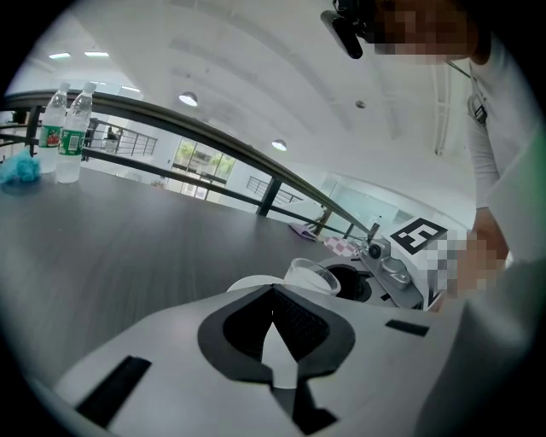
Find any dish. Give the pixel, then the depth in cm.
(x=242, y=282), 17.0 cm

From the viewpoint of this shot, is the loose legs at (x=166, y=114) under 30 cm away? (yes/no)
The camera can't see the loose legs from here.

